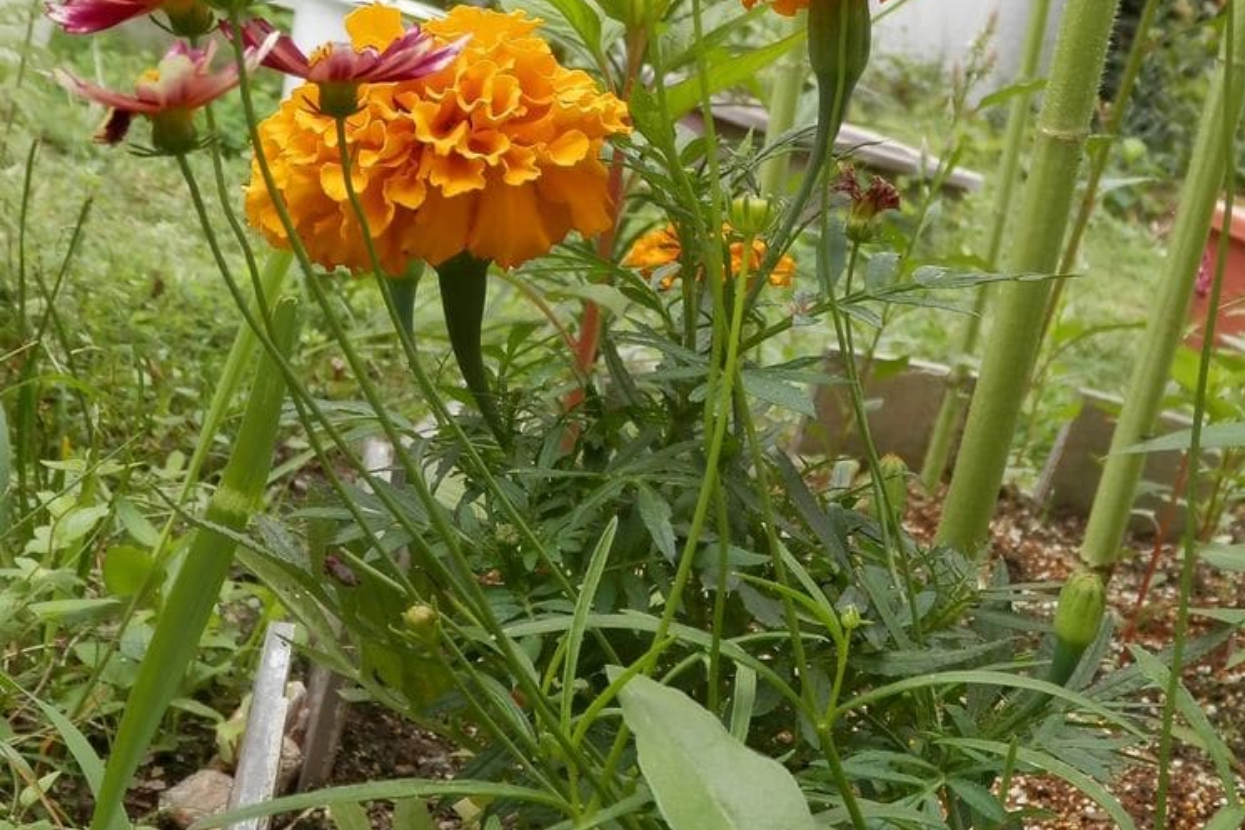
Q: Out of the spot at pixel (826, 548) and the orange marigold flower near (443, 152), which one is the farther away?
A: the spot at pixel (826, 548)
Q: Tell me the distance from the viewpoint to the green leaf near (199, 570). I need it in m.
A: 0.455 m
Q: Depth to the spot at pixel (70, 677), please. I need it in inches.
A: 25.3 in
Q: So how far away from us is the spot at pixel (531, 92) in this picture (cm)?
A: 44.4 cm
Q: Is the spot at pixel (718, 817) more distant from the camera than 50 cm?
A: no
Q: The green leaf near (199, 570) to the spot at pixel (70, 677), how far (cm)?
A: 21.0 cm
